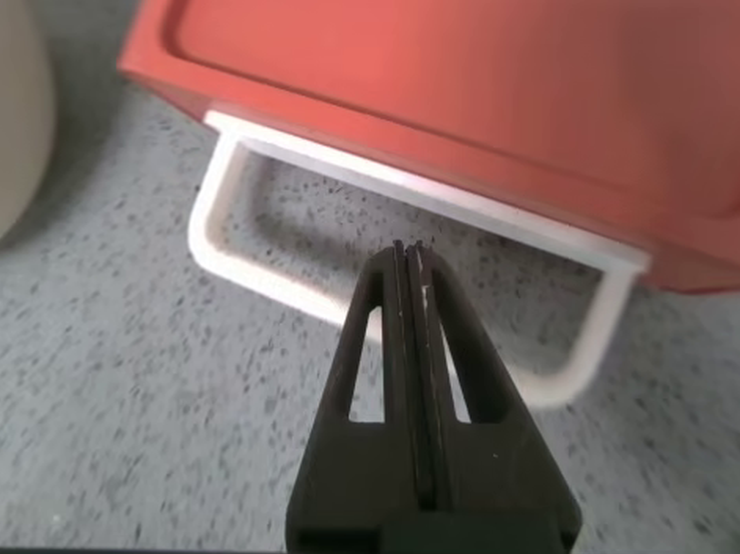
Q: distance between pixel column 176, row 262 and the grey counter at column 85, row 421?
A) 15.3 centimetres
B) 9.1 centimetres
B

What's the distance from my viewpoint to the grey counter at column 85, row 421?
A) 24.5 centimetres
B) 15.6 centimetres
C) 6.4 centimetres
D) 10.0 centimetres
A

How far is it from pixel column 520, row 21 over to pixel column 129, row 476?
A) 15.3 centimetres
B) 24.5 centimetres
B

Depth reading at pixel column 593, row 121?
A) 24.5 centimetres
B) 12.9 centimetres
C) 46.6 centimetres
B

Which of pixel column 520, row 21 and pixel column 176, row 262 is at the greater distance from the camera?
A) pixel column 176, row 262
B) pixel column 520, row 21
A

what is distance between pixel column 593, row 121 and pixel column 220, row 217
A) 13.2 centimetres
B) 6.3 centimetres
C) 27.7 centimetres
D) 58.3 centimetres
A

